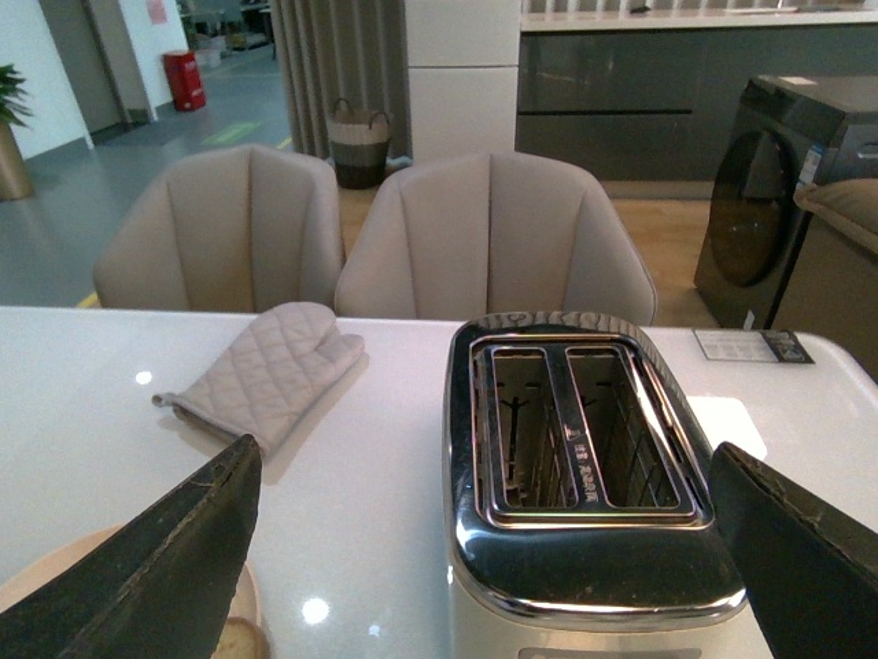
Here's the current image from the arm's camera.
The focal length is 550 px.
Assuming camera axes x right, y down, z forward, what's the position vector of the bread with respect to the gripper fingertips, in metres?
(-0.140, 0.181, 0.262)

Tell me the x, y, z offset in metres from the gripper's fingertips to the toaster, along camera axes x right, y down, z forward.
(0.062, 0.080, 0.158)

